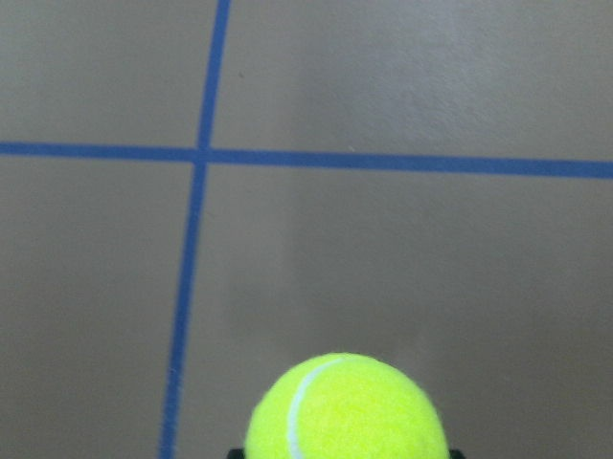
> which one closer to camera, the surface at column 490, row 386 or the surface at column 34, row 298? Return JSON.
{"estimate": "surface at column 490, row 386"}
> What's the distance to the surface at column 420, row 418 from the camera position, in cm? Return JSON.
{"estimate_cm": 13.0}
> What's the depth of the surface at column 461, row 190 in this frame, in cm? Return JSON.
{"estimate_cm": 25.7}
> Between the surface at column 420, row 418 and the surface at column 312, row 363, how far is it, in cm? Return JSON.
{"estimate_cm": 3.6}
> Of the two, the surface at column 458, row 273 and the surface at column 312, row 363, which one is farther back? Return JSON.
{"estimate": "surface at column 458, row 273"}
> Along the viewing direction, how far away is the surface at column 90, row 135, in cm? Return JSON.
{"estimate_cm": 30.0}
